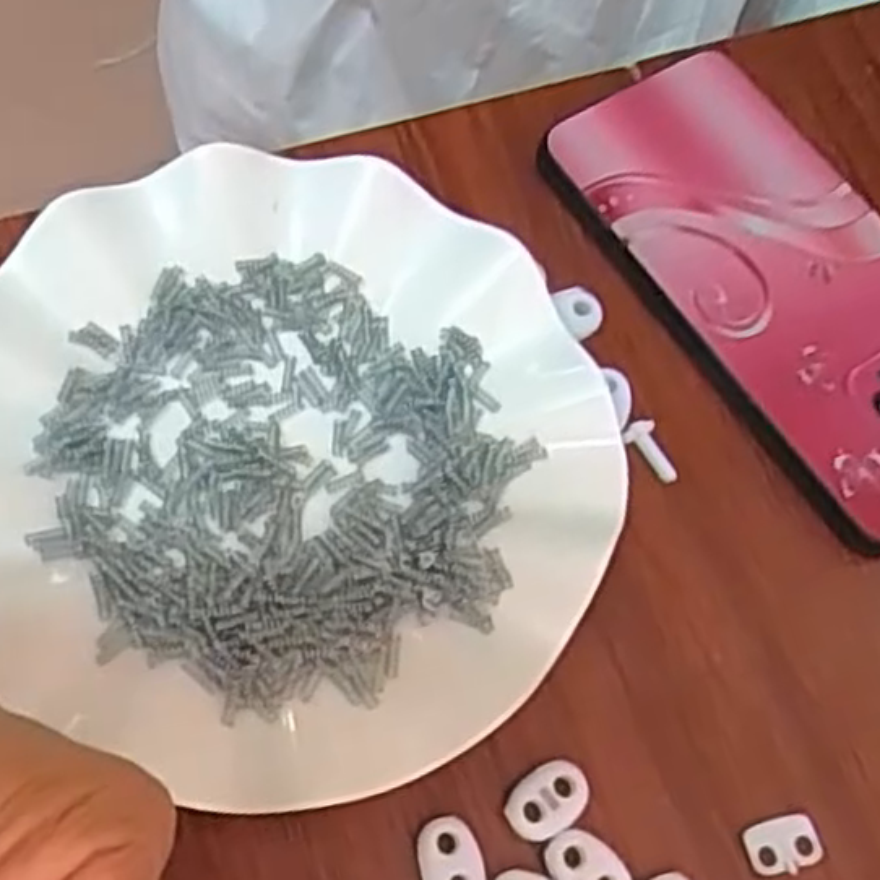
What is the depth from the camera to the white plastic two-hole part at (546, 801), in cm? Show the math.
Edges: (509, 826), (585, 775)
Real size across the line of sight ~ 2.3 cm
Apparent size = sqrt((585 - 509)**2 + (826 - 775)**2) = 92 px
Focal length ~ 1080 px
Distance = focal length * real size / apparent size = 1080 * 2.3 / 92 = 27.0 cm
